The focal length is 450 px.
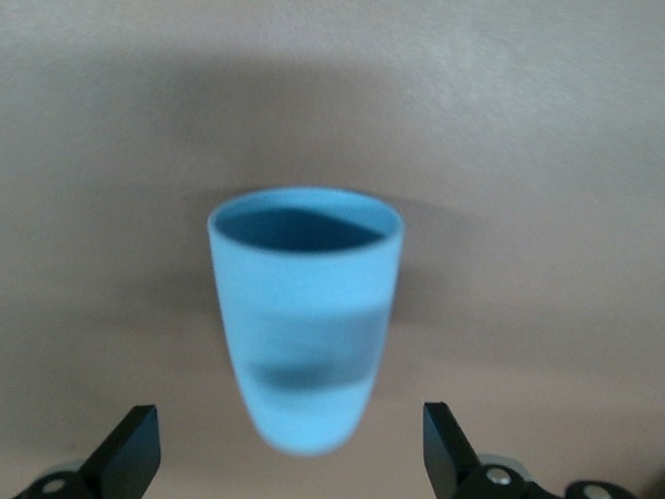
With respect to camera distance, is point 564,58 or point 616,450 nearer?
point 564,58

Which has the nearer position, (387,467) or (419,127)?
(419,127)

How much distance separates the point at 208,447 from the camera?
0.269 metres

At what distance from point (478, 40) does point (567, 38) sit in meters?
0.036

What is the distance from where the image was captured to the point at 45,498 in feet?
0.320

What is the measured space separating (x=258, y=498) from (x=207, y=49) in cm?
25.9

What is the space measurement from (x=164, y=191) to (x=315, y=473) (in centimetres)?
18.7

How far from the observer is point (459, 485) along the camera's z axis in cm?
10.9

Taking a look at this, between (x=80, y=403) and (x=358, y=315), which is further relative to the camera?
(x=80, y=403)

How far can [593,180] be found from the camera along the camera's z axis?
0.205 meters

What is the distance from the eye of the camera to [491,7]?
7.23 inches

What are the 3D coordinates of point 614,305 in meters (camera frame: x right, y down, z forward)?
(0.140, 0.028, 0.226)

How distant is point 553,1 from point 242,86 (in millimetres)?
134

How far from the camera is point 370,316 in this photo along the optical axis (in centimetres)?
17.2

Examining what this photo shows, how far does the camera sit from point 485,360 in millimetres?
239

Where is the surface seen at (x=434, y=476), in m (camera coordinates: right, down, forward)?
(0.030, 0.068, 0.135)

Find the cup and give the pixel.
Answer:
[304,316]

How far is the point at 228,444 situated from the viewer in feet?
0.878
